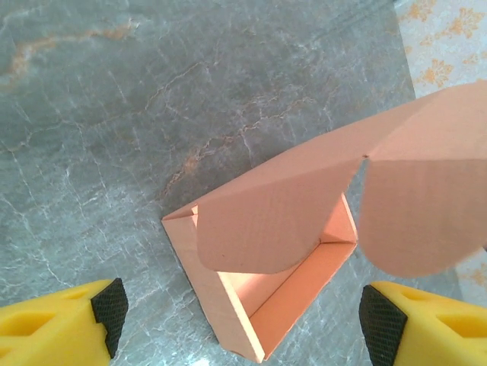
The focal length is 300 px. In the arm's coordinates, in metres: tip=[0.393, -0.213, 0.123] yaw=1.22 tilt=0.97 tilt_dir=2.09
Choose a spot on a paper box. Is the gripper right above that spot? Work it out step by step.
Paper box: pixel (259, 244)
Spot straight below the gripper: (116, 278)
Error right in the picture ≈ 0.019 m
Error up in the picture ≈ 0.016 m
Picture right, in the arm's axes = (cos(yaw), sin(yaw)) = (cos(1.22), sin(1.22)) = (0.344, 0.939)
Picture up, in the arm's axes = (-sin(yaw), cos(yaw)) = (-0.939, 0.344)
Move = error right × picture right + error up × picture up = 0.019 × (0.344, 0.939) + 0.016 × (-0.939, 0.344) = (-0.008, 0.023) m
Target = tip + move = (0.393, -0.213) + (-0.008, 0.023) = (0.385, -0.190) m
Distance to move = √((-0.008)² + 0.023²) = 0.024 m
Lined up (within 0.02 m)? 0.024 ≥ 0.02, so no
